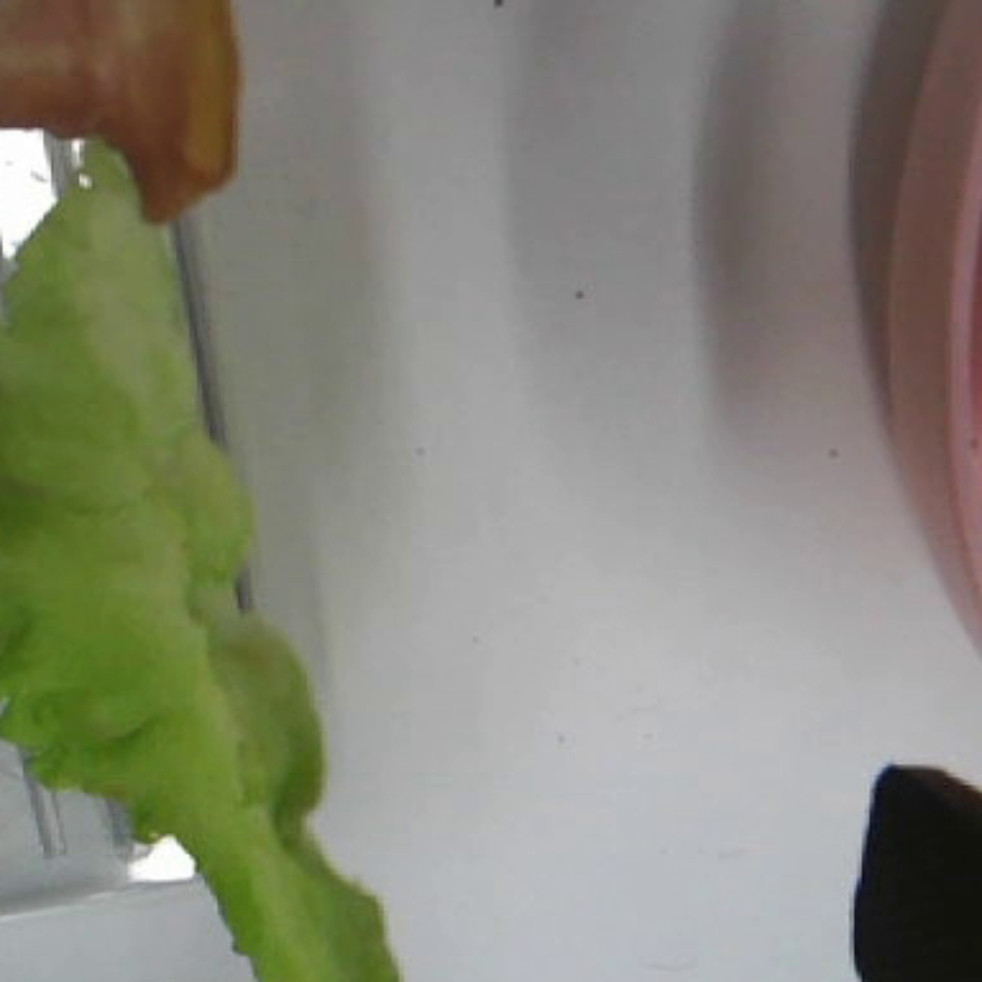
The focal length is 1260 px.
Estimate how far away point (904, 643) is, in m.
0.204
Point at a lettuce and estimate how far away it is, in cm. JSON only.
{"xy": [118, 640], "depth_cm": 17.3}
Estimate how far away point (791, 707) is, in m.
0.206
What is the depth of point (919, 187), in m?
0.155
